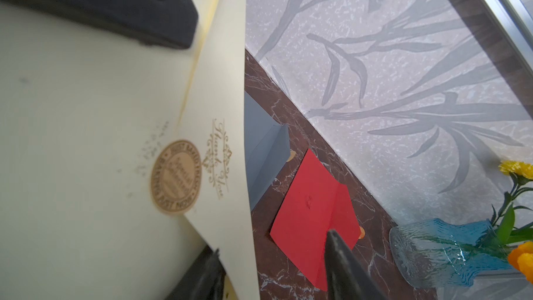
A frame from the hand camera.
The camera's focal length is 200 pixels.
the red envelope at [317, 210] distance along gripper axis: 22 cm
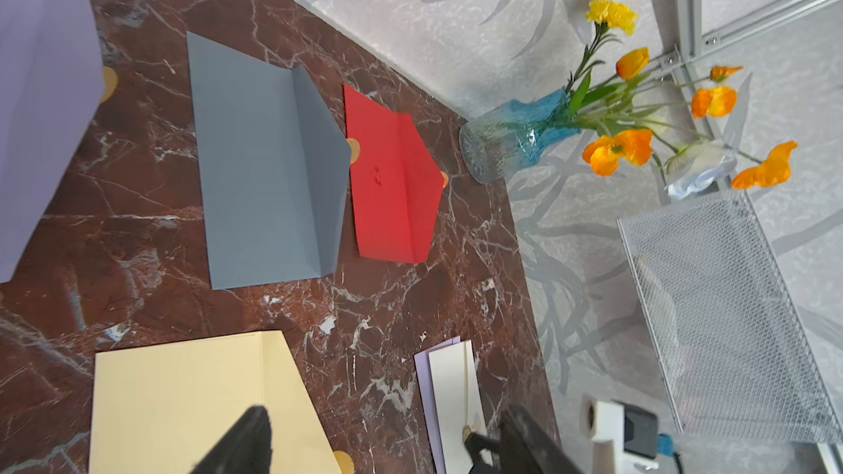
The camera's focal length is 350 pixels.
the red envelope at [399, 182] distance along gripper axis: 41 cm
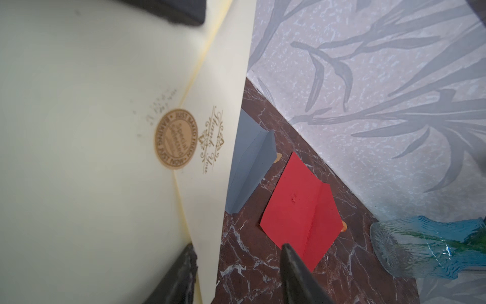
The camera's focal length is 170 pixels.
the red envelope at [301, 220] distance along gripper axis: 20 cm
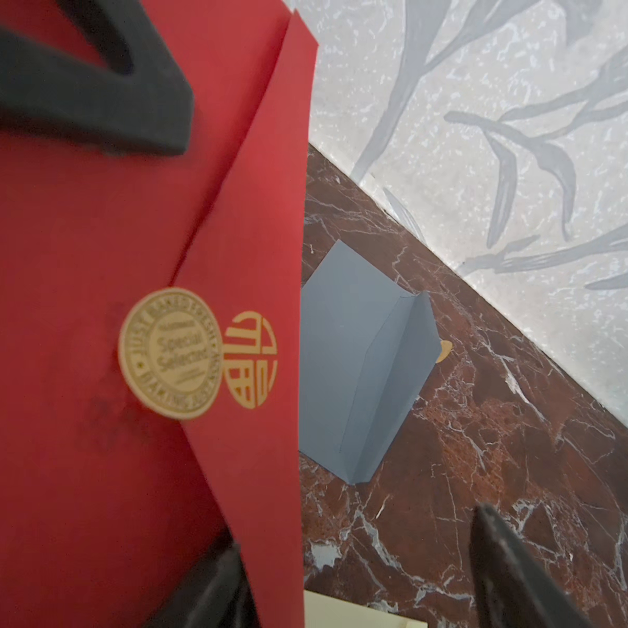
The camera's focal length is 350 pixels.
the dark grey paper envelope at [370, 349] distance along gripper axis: 23 cm
